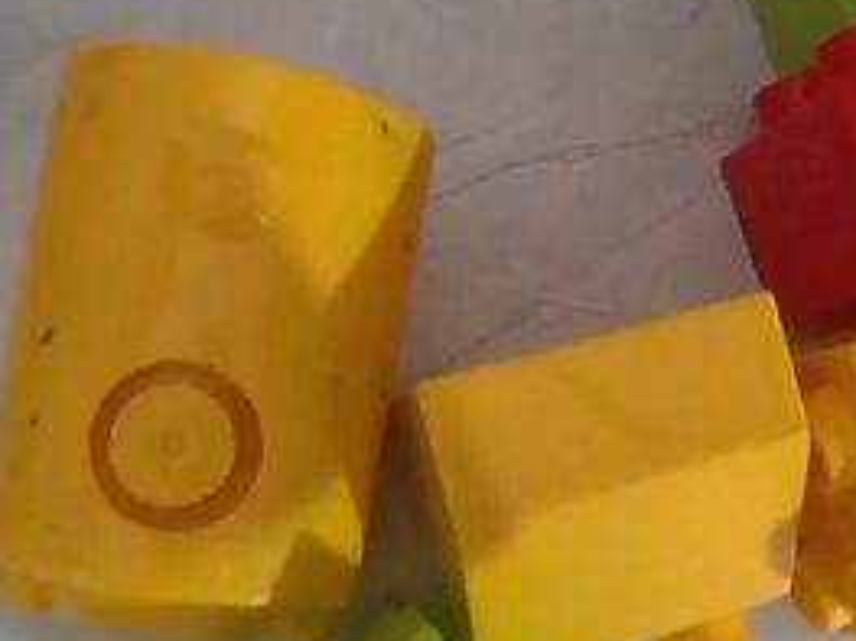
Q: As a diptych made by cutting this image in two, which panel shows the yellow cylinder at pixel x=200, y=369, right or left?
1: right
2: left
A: 2
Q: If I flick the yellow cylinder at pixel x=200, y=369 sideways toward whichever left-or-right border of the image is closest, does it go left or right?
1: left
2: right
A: 1
